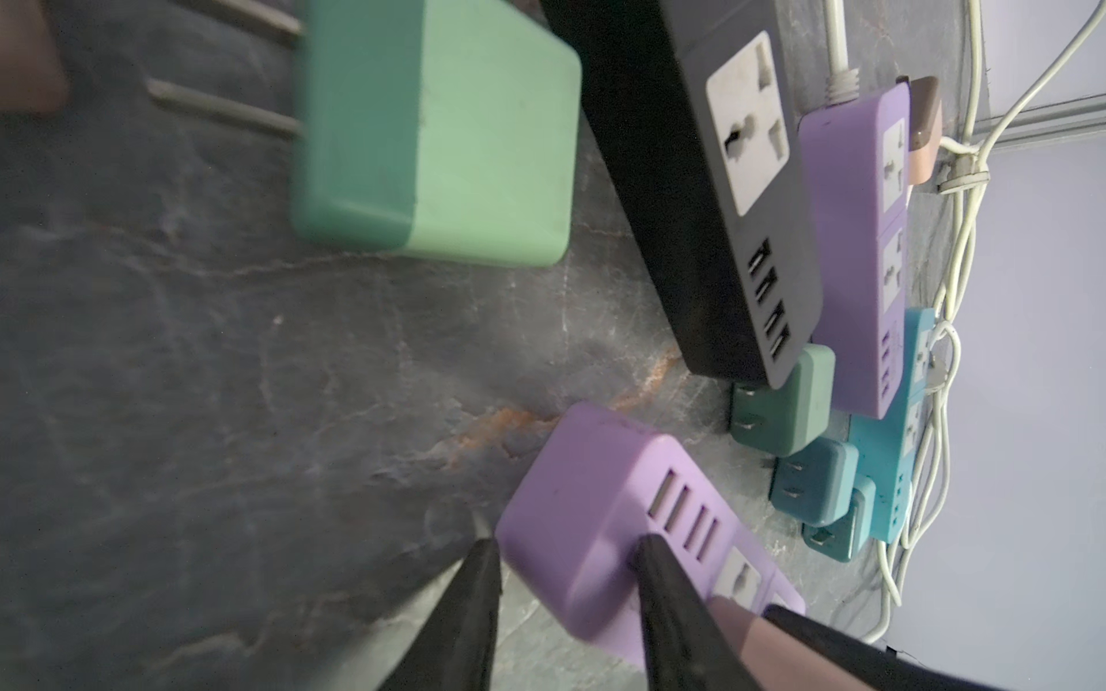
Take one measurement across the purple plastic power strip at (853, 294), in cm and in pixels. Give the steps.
Actual size ≈ 15.3 cm
Endpoints: (853, 412), (854, 101)
Size in pixels = √((854 − 853)² + (412 − 101)²) = 311 px
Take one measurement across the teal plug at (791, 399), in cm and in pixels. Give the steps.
Actual size ≈ 4.5 cm
Endpoints: (733, 393), (830, 404)
Size in pixels = √((830 − 733)² + (404 − 393)²) = 98 px
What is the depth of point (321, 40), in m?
0.05
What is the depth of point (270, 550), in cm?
7.5
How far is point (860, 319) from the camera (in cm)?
20.1
